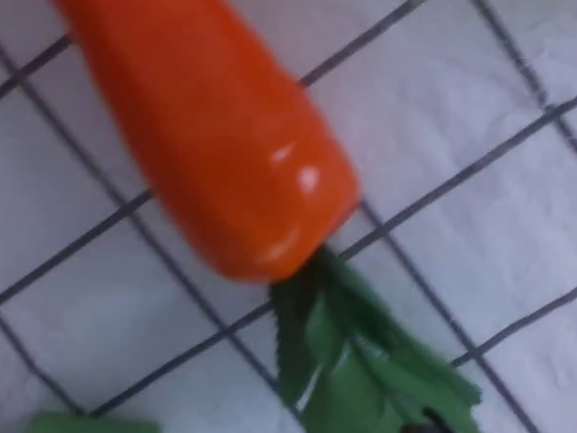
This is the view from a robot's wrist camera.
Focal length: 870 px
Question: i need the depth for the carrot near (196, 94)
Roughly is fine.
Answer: Somewhere near 18 centimetres.

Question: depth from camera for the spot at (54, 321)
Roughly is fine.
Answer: Estimated at 22 centimetres.

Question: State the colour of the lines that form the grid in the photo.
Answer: The grid lines are dark grey.

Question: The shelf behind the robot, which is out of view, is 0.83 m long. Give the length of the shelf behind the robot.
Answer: 0.83 m

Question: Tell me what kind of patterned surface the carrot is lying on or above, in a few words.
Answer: A white surface with a grid

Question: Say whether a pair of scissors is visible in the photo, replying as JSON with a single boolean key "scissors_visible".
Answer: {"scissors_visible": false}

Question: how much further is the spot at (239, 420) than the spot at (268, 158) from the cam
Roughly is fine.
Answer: Looks like 5 centimetres.

